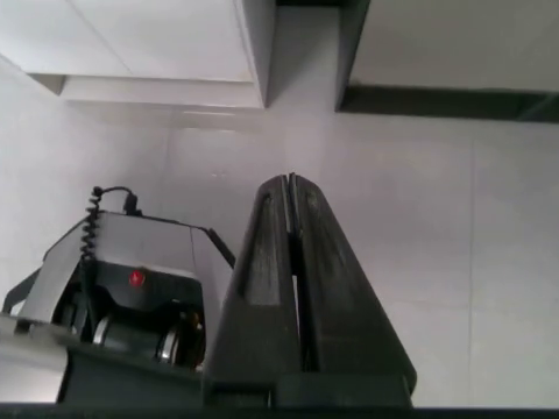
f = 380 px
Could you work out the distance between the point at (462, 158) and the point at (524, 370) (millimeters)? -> Approximately 543mm.
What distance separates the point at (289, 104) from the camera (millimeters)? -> Approximately 972mm.
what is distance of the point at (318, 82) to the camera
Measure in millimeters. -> Approximately 972mm.
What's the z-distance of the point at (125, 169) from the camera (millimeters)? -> Approximately 982mm.
